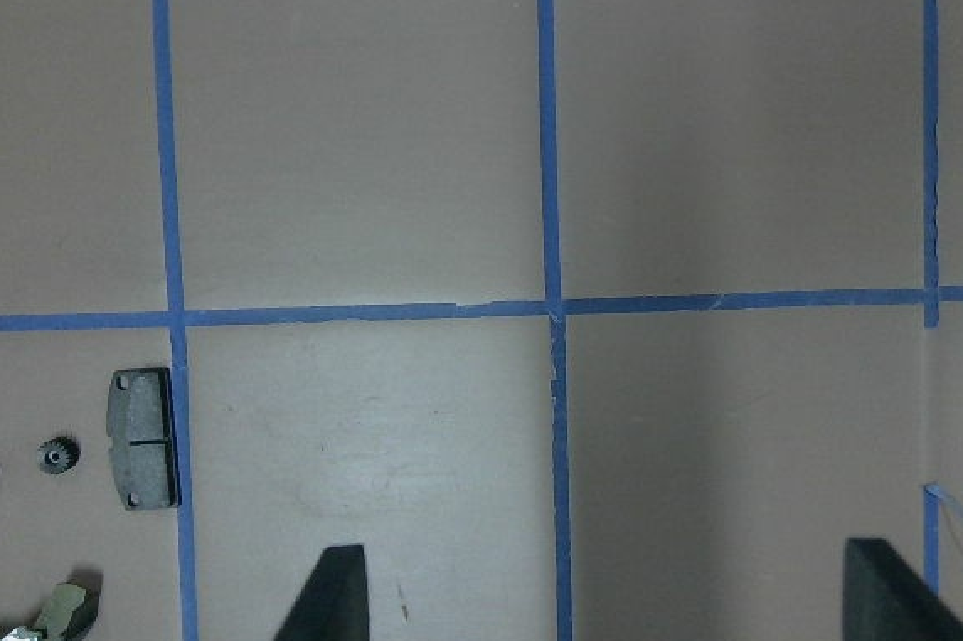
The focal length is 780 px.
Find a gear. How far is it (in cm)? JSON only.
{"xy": [58, 453], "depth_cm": 49.2}
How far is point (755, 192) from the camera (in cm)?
49.8
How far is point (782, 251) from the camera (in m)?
0.500
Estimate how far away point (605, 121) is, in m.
0.494
